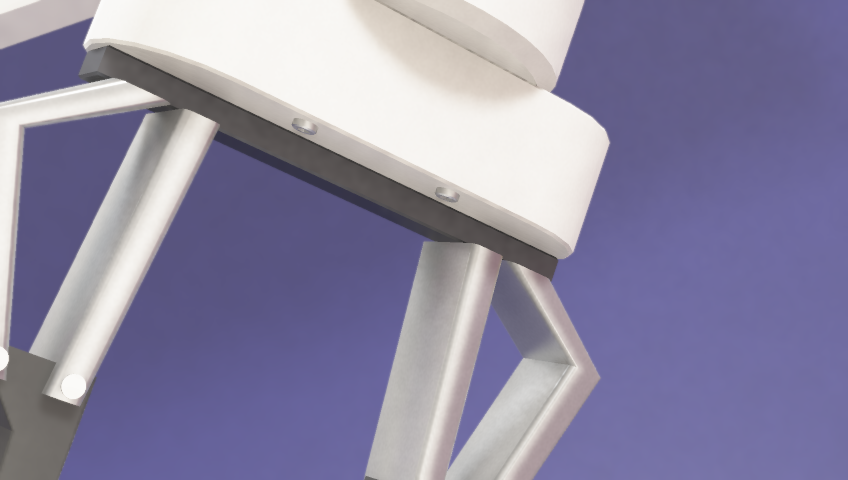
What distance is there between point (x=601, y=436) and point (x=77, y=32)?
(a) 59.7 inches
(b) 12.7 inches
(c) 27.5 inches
c
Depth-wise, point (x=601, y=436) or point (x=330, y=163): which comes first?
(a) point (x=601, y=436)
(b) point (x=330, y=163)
b
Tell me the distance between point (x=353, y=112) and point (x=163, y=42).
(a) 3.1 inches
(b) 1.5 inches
b
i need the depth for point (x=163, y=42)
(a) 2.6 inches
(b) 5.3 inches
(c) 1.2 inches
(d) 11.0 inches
d
